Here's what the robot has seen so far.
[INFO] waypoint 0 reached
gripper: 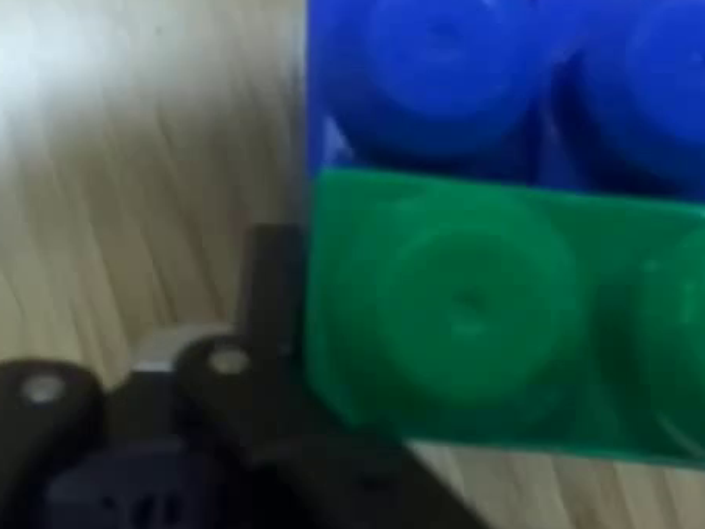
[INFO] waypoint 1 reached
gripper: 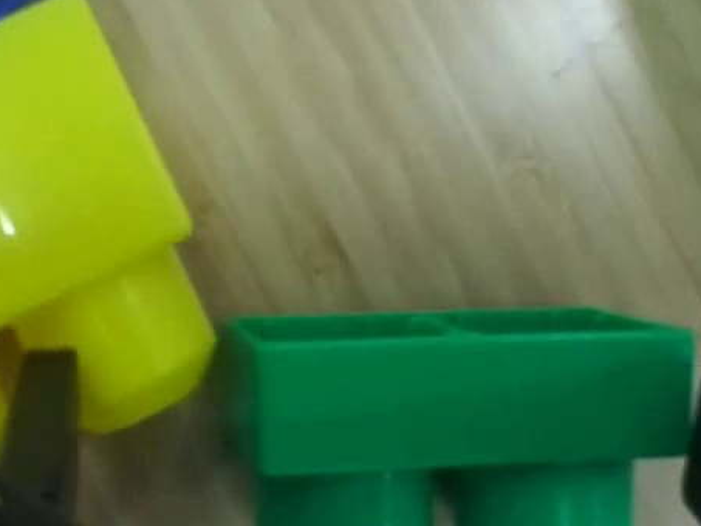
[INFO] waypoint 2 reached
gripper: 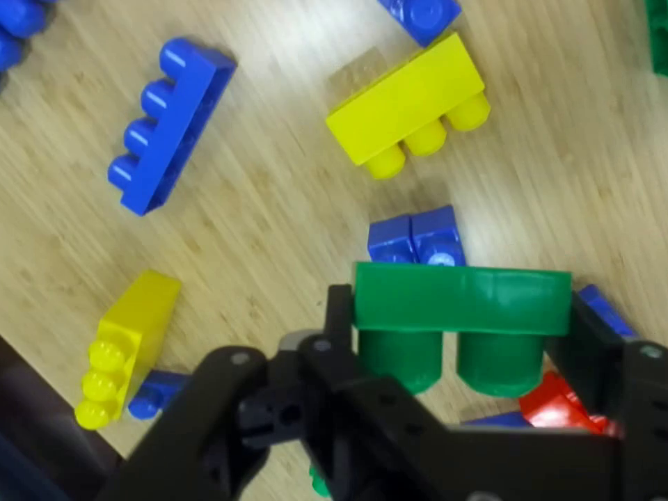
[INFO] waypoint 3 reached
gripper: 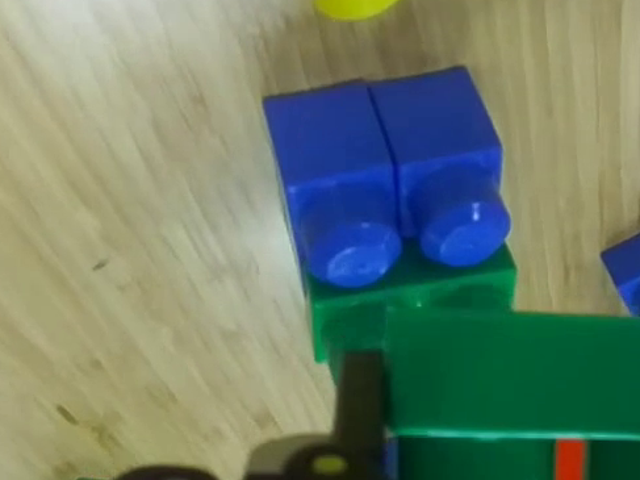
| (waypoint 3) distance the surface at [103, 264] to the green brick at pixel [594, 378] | 8.8 inches |
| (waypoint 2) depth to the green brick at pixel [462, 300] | 5.6 inches |
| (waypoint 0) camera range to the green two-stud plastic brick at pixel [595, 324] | 5.2 inches |
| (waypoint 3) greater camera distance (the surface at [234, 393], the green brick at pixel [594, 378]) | The surface at [234, 393] |
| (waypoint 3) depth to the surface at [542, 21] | 11.3 inches |
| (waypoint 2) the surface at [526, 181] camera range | 14.2 inches |
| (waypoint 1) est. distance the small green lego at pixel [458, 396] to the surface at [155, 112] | 2.7 inches |
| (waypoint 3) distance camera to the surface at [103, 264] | 13.1 inches |
